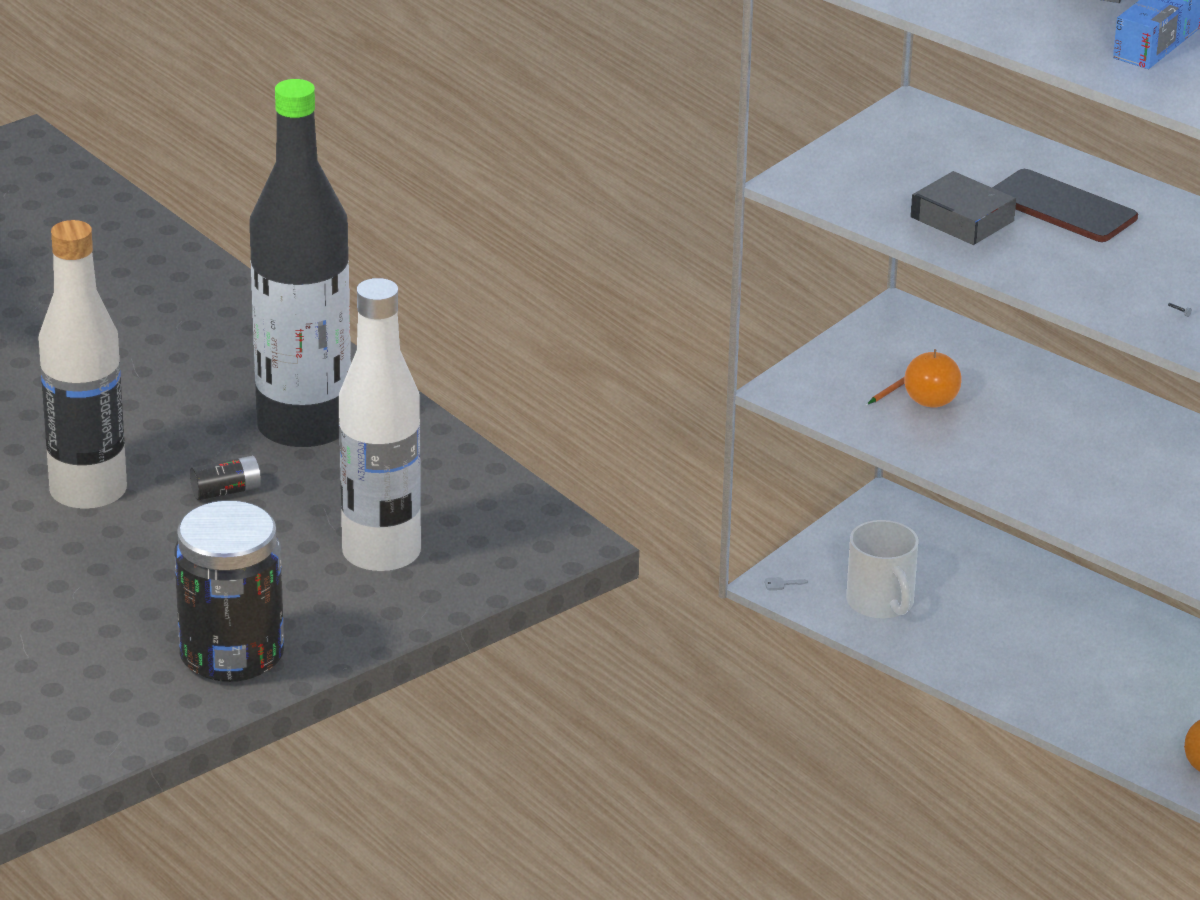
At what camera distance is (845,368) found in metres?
4.395

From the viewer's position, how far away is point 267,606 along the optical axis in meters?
2.815

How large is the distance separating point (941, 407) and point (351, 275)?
3.422 ft

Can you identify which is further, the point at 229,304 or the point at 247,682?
the point at 229,304

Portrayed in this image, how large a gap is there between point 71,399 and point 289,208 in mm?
221

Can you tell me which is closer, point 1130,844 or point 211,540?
point 211,540

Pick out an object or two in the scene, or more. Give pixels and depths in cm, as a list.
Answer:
- bottle (299, 284): 301.9 cm

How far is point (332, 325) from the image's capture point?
305.1cm

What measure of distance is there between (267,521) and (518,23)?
9.684 ft

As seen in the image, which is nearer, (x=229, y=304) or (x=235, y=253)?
(x=229, y=304)

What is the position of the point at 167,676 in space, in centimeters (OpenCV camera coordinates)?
(-31.5, 16.5, 284.6)

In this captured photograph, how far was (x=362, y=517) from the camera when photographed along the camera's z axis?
9.639ft

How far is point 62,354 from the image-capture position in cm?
294.9

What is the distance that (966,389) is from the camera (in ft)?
14.313

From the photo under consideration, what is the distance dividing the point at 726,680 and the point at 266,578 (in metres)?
1.616

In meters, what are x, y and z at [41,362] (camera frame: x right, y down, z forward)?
(-0.424, -0.066, 2.973)

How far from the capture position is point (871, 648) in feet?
14.435

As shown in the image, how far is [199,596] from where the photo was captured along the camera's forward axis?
2.798 meters
